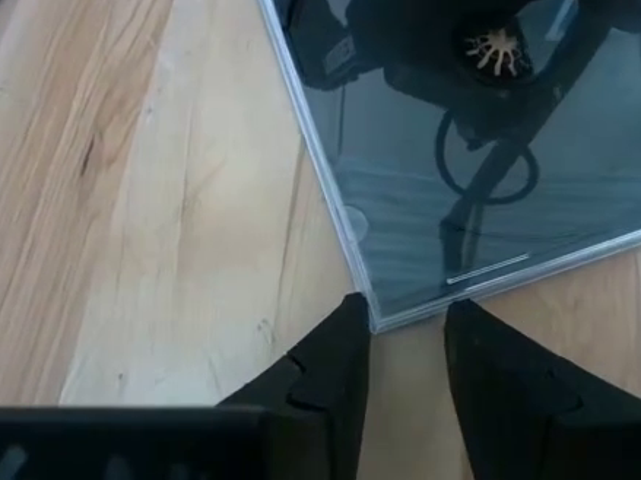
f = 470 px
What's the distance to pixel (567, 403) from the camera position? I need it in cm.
approximately 5.7 centimetres
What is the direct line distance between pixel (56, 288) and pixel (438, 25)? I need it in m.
approximately 0.129 metres
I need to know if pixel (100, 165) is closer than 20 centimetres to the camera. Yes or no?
yes
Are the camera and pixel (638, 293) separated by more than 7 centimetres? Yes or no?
yes
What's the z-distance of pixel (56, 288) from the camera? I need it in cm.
approximately 12.5 centimetres
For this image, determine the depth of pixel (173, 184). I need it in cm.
approximately 13.1 centimetres
